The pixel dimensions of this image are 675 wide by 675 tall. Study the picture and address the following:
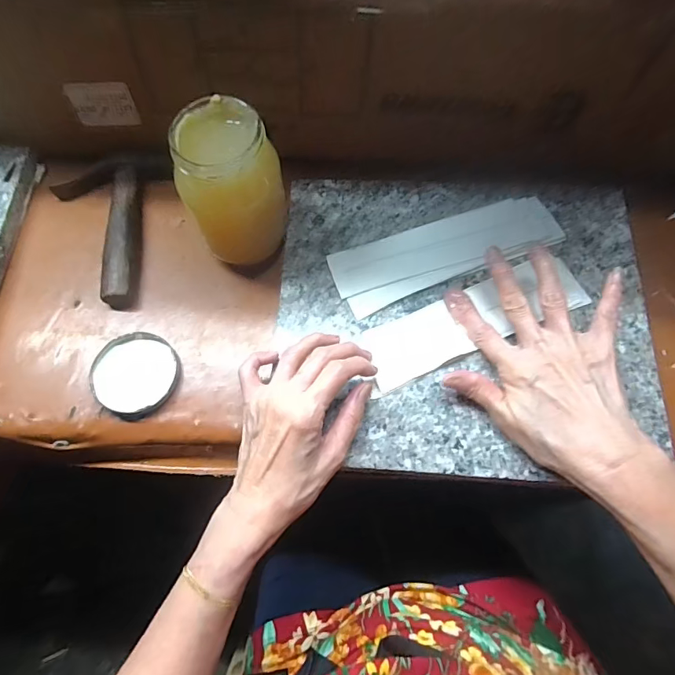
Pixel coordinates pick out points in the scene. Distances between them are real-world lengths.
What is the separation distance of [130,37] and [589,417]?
0.446 metres

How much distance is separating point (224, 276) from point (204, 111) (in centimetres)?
13.9

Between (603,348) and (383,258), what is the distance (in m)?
0.178

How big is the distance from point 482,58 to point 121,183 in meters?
0.333

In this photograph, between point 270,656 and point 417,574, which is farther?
point 417,574

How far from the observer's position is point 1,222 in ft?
1.330

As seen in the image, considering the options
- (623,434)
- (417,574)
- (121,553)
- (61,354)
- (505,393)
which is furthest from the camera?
(121,553)

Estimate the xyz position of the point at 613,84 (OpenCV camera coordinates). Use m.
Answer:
(0.218, -0.200, 0.379)

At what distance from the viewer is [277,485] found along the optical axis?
0.967 ft

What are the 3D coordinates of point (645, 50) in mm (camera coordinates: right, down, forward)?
(225, -210, 353)

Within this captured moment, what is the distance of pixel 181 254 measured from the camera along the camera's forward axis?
1.381 ft

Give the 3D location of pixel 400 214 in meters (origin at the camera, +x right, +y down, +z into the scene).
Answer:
(0.056, -0.112, 0.416)

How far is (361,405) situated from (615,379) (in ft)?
0.562

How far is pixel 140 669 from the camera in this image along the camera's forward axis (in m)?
0.270

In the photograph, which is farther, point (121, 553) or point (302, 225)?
point (121, 553)

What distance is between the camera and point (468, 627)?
370mm

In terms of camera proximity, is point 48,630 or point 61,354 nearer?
point 61,354

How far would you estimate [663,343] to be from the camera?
0.389 metres

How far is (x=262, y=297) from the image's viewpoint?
40.5 centimetres

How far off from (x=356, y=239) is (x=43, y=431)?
1.028 ft

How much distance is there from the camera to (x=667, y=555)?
0.267 meters

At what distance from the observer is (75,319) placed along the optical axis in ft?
1.280

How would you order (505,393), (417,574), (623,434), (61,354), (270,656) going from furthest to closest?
(417,574)
(270,656)
(61,354)
(505,393)
(623,434)
